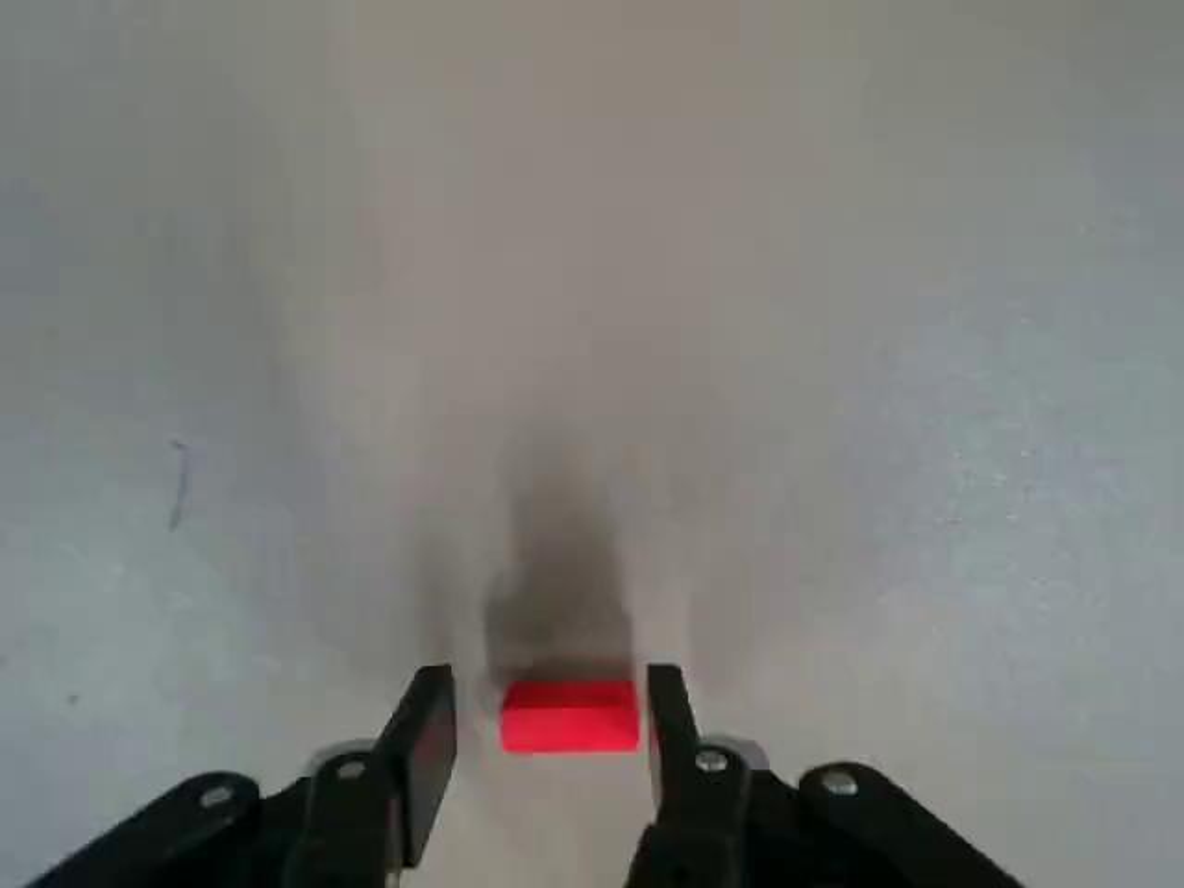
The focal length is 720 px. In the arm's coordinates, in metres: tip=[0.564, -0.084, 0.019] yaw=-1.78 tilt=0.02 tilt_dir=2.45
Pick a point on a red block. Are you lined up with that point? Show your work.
Red block: pixel (548, 716)
Spot straight below the gripper: (558, 675)
Gap right in the picture ~ -0.002 m
Gap up in the picture ~ -0.006 m
Picture right, in the arm's axes = (cos(yaw), sin(yaw)) = (cos(-1.78), sin(-1.78)) = (-0.208, -0.978)
Picture up, in the arm's axes = (-sin(yaw), cos(yaw)) = (0.978, -0.208)
Move = gap right * picture right + gap up * picture up = -0.002 * (-0.208, -0.978) + (-0.006) * (0.978, -0.208) = (-0.005, 0.003) m
New position = tip + move = (0.564, -0.084) + (-0.005, 0.003) = (0.559, -0.081) m
Length of the move = sqrt((-0.005)**2 + 0.003**2) = 0.006 m
Lined up (within 0.02 m)? 0.006 < 0.02, so yes
